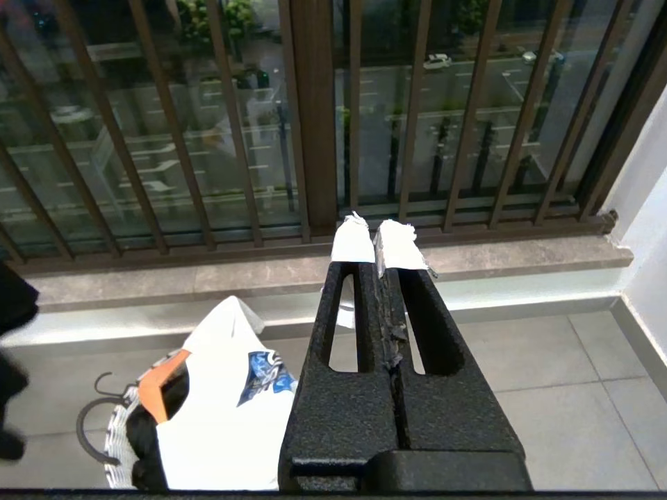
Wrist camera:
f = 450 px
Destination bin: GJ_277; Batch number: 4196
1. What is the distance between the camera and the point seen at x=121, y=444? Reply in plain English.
94.4 cm from the camera.
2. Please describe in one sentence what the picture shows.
A black gripper with white-wrapped fingertips is positioned above a grey tiled floor, with a pile of mostly white items and dark hooks to the left and a barred window overlooking a road beyond.
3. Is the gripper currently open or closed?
Closed, or very nearly so
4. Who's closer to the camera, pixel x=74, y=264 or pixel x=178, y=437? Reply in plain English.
Pixel x=178, y=437, it seems.
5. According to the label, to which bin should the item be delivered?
Bin GJ_277
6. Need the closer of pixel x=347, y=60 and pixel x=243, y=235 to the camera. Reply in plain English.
Pixel x=347, y=60, by the look of it.
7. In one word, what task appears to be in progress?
Tidying
